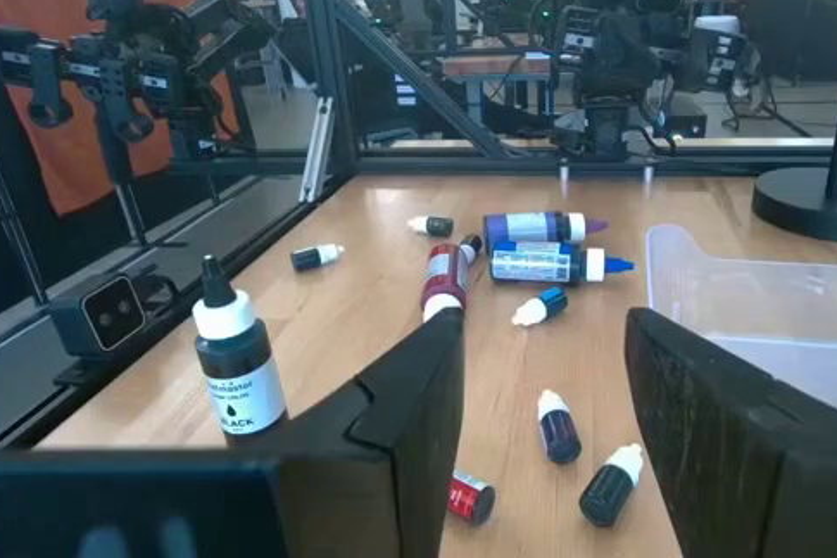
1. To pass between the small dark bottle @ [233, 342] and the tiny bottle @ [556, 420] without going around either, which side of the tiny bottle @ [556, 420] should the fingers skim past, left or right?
left
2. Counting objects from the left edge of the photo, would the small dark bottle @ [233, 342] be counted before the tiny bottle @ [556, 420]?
yes
